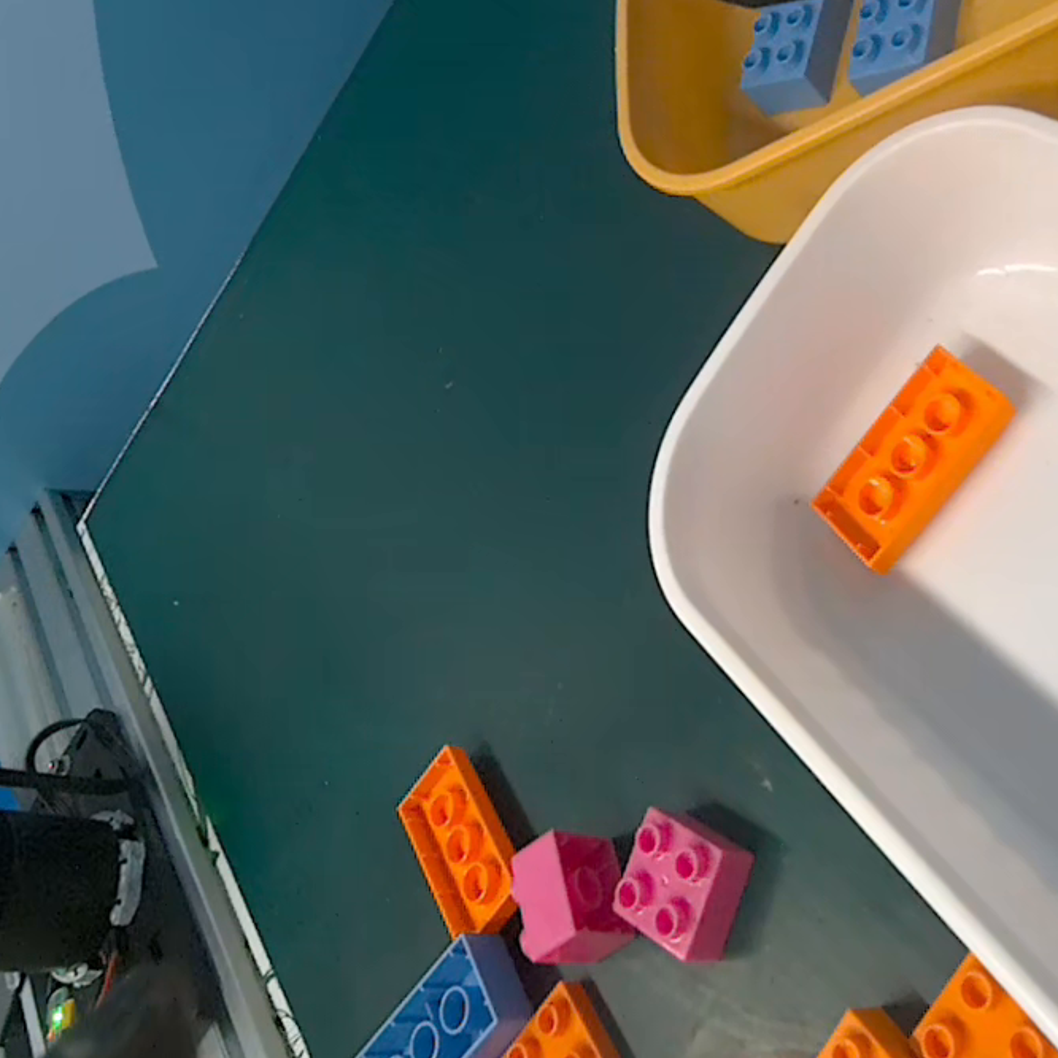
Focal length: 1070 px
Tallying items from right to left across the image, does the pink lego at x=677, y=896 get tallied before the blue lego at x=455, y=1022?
yes
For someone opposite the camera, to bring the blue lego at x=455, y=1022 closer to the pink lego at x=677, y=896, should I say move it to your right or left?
left
